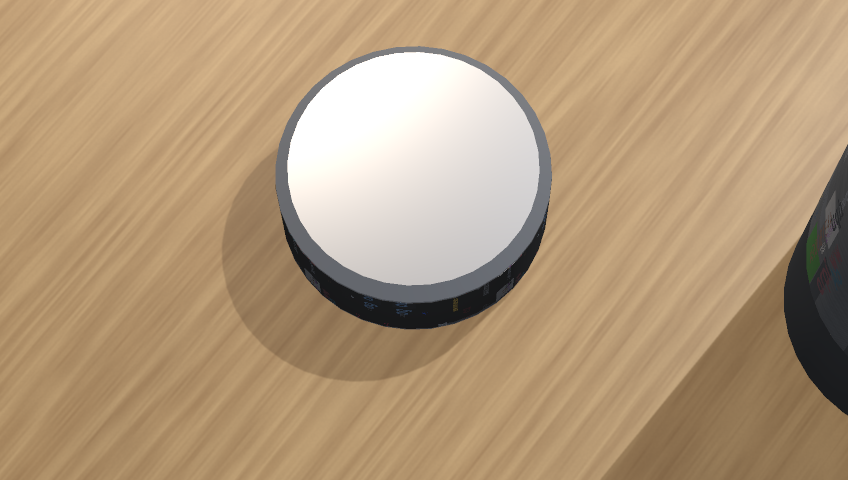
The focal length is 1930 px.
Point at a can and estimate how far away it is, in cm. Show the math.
Pixel: (413, 187)
Edges: (406, 47), (422, 328)
Size in pixels = sqrt((422 - 406)**2 + (328 - 47)**2) = 281 px
True size ~ 8.8 cm
Depth = focal length * true size / size in pixels = 1930 * 8.8 / 281 = 60.4 cm
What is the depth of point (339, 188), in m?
0.585
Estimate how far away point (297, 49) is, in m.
0.640
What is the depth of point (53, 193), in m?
0.623
